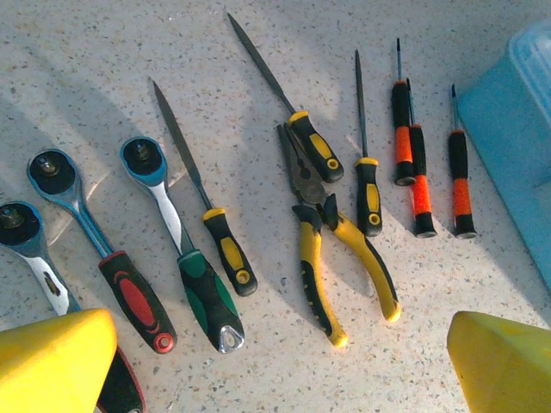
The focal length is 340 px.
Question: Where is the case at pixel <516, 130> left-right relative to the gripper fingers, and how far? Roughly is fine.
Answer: Measured sideways from the fingers, the position of the case at pixel <516, 130> is 18 centimetres right.

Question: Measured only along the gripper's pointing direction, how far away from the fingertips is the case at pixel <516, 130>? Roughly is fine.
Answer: The forward distance from the fingertips along the gripper's axis to the case at pixel <516, 130> is 19 centimetres.

